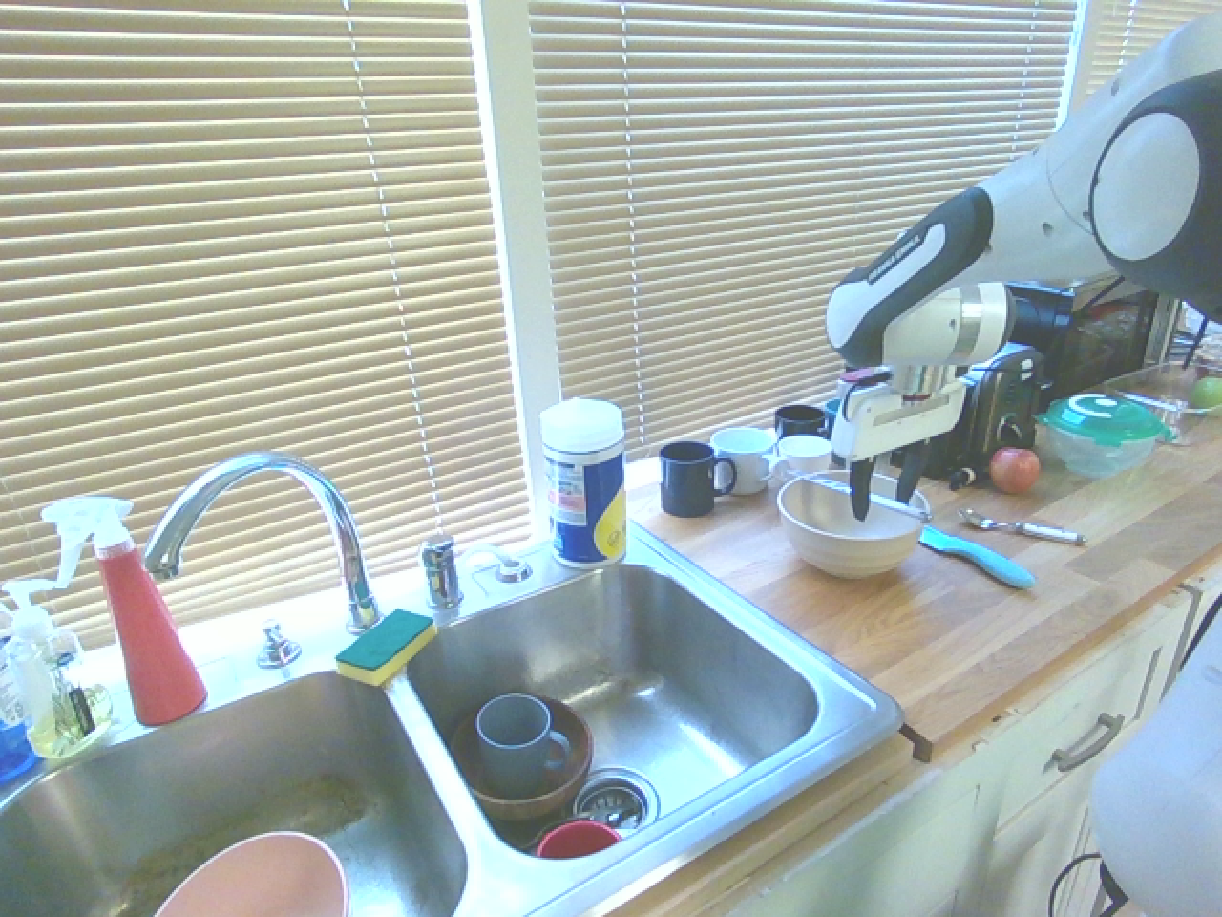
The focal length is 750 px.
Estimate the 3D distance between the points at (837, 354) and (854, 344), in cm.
3.1
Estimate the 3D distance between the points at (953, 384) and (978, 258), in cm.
35.4
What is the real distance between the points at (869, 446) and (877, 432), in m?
0.018
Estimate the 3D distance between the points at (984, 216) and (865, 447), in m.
0.349
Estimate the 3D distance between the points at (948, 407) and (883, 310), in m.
0.309
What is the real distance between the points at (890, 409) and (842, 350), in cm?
16.1
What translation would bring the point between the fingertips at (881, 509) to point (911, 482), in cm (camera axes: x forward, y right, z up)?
-0.2, 3.8, 3.4
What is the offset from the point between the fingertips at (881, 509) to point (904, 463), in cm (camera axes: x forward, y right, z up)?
0.2, 3.0, 5.9
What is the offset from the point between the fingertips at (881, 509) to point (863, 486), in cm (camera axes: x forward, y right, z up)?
-5.8, -4.2, 3.2
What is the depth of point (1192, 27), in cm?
41.9
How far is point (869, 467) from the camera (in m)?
0.891
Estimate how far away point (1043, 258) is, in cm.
54.1
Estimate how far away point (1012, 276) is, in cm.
57.2
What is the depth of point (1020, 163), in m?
0.545
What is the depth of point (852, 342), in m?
0.728
